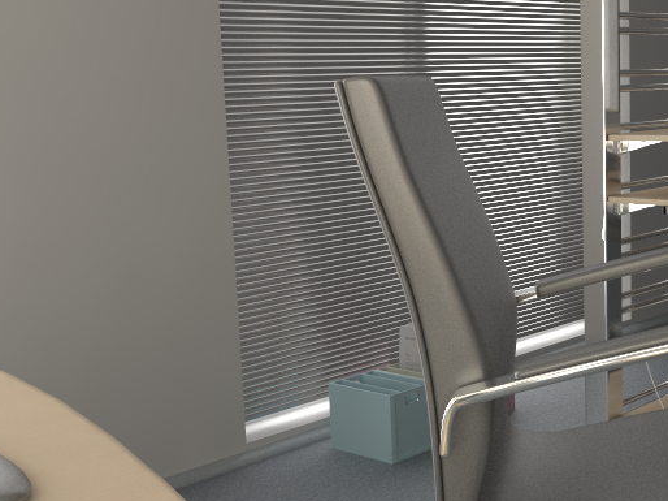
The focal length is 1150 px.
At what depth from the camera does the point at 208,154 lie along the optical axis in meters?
3.11

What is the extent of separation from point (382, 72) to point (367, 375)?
96 centimetres

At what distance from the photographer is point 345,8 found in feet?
11.5

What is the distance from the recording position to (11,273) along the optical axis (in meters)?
2.75

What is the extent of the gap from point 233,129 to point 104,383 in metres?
0.79

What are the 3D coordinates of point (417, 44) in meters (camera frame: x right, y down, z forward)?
(0.27, -0.66, 3.73)

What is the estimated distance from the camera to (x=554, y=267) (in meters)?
4.34

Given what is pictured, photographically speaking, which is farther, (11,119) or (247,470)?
(247,470)

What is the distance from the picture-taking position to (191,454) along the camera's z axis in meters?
3.14

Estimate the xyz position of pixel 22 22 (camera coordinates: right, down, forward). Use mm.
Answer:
(-708, -520, 2725)

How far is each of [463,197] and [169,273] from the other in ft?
5.27

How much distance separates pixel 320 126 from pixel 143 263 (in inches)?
29.9

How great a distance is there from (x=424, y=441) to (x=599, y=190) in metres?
0.89

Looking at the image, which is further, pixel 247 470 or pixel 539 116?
pixel 539 116

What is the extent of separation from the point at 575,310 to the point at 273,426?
5.08 ft

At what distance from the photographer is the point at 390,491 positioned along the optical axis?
2.96 metres

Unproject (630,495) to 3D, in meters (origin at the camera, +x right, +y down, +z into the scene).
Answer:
(0.37, 0.31, 1.41)

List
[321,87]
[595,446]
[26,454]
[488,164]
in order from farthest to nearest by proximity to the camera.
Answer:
[488,164], [321,87], [595,446], [26,454]

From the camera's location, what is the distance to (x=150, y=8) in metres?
2.96

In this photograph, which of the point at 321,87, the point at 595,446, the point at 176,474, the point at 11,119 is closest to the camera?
the point at 595,446

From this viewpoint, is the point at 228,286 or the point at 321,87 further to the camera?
the point at 321,87

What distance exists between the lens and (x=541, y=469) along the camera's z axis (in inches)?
62.9

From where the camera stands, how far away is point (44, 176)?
2.79 meters
